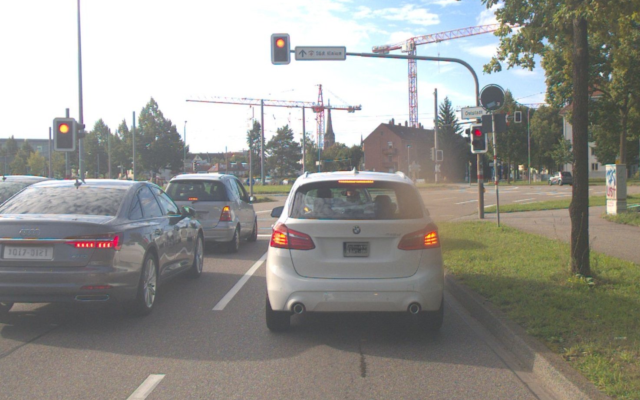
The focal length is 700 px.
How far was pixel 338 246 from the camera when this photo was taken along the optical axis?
6.50m

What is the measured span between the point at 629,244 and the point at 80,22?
22.2 meters

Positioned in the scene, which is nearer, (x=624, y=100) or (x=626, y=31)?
(x=626, y=31)

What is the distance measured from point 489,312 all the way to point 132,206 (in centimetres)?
404

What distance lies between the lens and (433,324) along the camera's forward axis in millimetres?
6585

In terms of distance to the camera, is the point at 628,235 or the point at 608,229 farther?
the point at 608,229

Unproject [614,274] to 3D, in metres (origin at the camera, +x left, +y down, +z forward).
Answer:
(-3.90, 0.94, 9.17)

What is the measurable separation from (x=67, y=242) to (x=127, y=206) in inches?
37.7

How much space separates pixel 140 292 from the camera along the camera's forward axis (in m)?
7.41

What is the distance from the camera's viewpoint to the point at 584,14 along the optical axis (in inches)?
333

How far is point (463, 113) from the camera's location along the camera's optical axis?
2441cm

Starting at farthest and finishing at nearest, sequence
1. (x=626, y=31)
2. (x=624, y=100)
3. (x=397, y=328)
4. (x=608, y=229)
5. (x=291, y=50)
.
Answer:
(x=624, y=100) > (x=291, y=50) > (x=608, y=229) > (x=626, y=31) > (x=397, y=328)

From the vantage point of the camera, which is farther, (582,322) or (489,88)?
(489,88)

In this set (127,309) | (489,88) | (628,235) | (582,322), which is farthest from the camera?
(489,88)

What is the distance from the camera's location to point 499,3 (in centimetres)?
783

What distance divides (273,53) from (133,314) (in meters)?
17.0

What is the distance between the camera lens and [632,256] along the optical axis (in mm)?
11295

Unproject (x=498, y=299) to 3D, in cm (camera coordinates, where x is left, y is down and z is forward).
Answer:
(-201, 106, 786)

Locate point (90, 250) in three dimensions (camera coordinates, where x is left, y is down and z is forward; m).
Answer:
(2.27, 0.47, 7.05)

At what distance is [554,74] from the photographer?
3277 centimetres

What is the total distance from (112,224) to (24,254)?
86cm

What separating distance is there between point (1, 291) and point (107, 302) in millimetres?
1060

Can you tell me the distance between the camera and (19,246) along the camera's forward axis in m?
7.10
